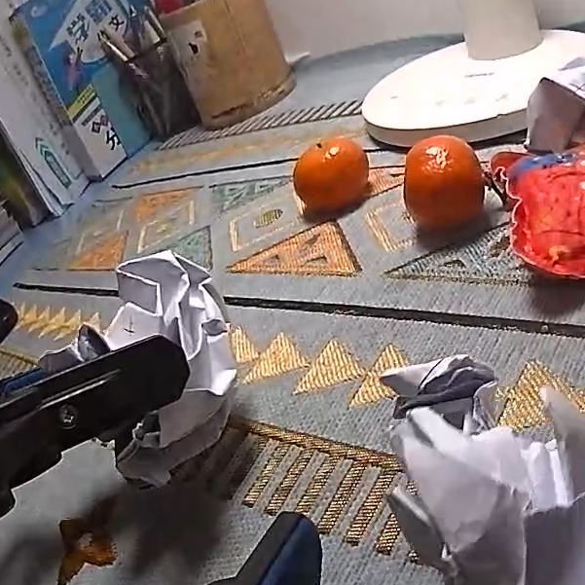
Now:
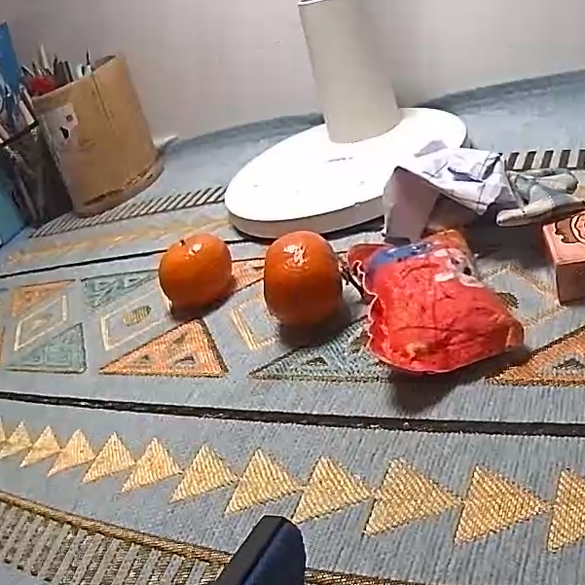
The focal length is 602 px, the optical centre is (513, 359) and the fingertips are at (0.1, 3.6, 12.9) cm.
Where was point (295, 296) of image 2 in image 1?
[435, 198]
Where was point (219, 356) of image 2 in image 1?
[353, 256]
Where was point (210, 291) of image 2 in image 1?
[345, 194]
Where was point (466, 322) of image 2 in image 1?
out of view
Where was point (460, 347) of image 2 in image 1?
out of view
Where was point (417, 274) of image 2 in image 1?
[562, 181]
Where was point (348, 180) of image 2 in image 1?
[490, 94]
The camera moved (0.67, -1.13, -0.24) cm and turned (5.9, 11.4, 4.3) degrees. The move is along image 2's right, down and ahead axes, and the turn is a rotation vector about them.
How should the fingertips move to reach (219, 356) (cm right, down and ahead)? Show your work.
Match in image 1: (353, 256)
Lens distortion: too large to triangulate
Depth by eye ≈ 24.3 cm
Right of the camera ≈ -13.0 cm
Down from the camera ≈ -0.1 cm
Offset = (right, down, depth) - fingertips = (-13.0, -0.1, 24.3) - (0.1, 3.6, 12.9) = (-13.1, -3.7, 11.4) cm
Between the fingers? no
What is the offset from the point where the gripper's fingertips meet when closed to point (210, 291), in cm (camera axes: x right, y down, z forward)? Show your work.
Match in image 1: (345, 194)
Lens distortion: too large to triangulate
Depth by eye ≈ 26.7 cm
Right of the camera ≈ -14.9 cm
Down from the camera ≈ -3.4 cm
Offset = (right, down, depth) - fingertips = (-14.9, -3.4, 26.7) - (0.1, 3.6, 12.9) = (-15.0, -7.0, 13.8) cm
Between the fingers? no
